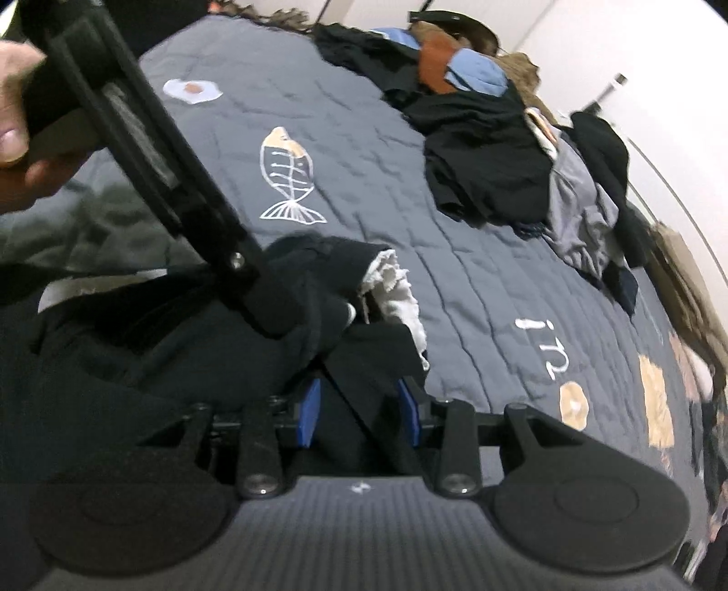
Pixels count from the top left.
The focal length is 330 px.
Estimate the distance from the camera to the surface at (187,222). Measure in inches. approx. 3.6 inches
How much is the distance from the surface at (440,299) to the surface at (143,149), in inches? approx. 10.4 inches
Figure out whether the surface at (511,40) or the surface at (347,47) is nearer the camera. the surface at (347,47)
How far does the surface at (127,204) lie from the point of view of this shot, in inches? approx. 7.9 inches
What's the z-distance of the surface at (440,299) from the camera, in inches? approx. 11.7 inches
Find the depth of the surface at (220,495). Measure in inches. approx. 2.0 inches
